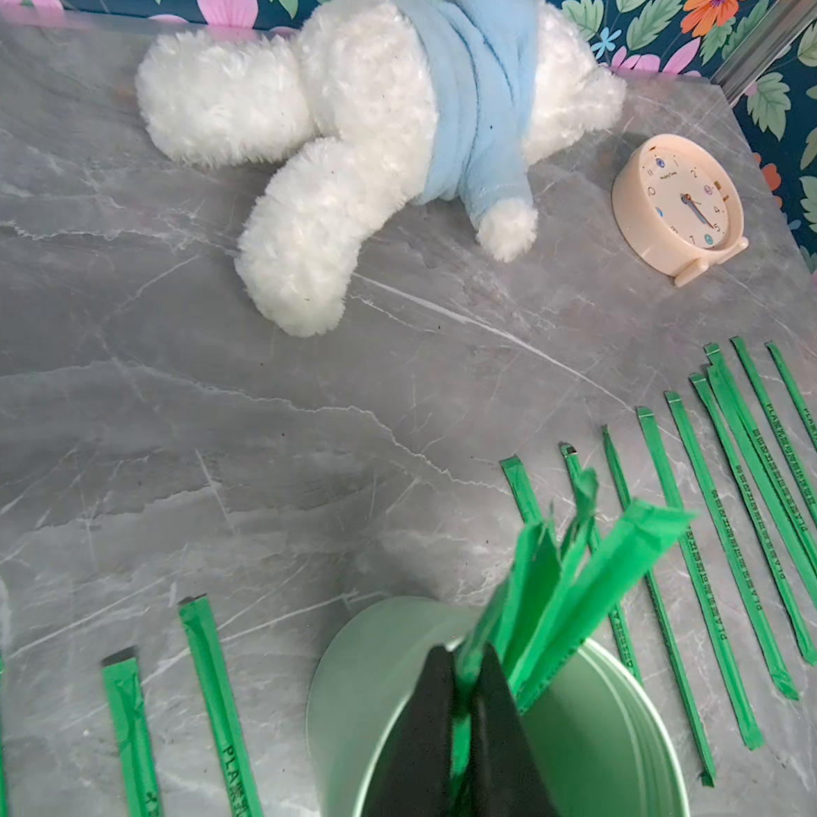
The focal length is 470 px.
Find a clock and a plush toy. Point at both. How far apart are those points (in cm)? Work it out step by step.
Clock: pixel (673, 194), depth ≈ 43.4 cm
Plush toy: pixel (414, 95), depth ≈ 26.2 cm
Offset in the image plane ≈ 22.2 cm
Depth offset = 43.4 - 26.2 = 17.2 cm
Straight-line distance = √(offset in the image plane² + depth offset²) = √(22.2² + 17.2²) = 28.1 cm
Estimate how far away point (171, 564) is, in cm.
23.9
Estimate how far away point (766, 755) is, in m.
0.33
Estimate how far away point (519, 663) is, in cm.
9.0
